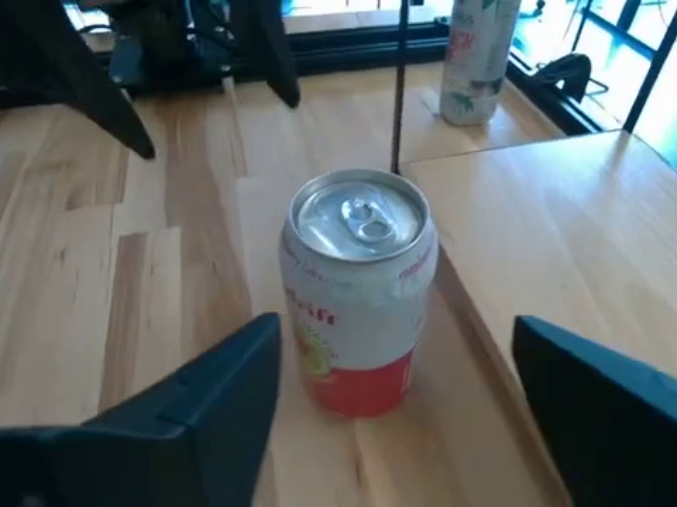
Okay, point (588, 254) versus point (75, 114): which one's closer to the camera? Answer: Point (588, 254)
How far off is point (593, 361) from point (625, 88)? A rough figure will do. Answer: 110 inches
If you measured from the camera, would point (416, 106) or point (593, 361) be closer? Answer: Point (593, 361)
